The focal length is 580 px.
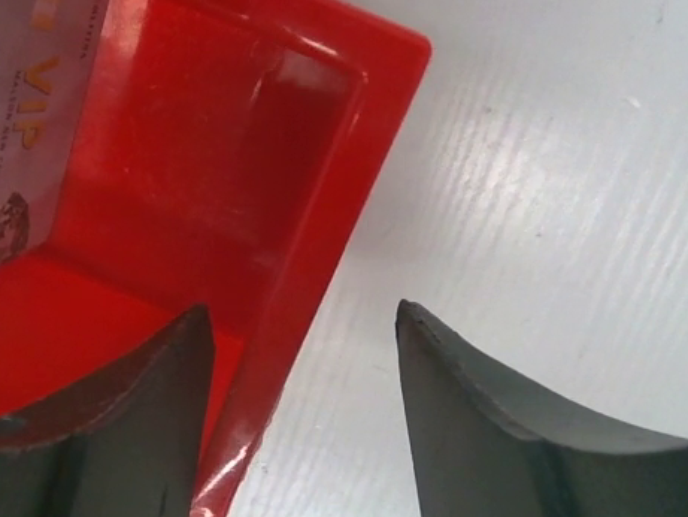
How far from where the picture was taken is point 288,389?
225mm

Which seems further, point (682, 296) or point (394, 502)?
point (394, 502)

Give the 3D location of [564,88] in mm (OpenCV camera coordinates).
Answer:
(72, -56, 194)

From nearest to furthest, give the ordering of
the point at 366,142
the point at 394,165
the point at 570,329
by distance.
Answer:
the point at 366,142, the point at 394,165, the point at 570,329

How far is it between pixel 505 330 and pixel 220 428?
121 mm

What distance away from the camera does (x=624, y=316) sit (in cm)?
22.0

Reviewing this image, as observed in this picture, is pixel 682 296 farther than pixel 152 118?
Yes

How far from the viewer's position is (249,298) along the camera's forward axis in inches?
7.84

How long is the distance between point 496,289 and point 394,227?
44mm

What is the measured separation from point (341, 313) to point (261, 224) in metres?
0.047

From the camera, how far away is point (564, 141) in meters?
0.199

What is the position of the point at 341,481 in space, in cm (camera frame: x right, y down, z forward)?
(-0.1, 9.0, 24.0)

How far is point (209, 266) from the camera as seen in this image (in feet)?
0.642

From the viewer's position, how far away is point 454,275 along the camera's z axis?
0.698ft

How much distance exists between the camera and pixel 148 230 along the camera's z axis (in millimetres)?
192

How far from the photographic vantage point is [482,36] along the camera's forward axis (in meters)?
0.187

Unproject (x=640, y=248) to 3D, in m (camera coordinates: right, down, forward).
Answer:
(0.105, -0.004, 0.212)

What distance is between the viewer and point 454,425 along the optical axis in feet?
0.318

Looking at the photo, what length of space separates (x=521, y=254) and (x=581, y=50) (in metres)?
0.070

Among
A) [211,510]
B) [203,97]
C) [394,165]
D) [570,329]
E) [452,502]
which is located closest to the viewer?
[452,502]

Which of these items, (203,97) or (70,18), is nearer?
(70,18)

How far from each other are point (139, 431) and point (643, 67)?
0.189m
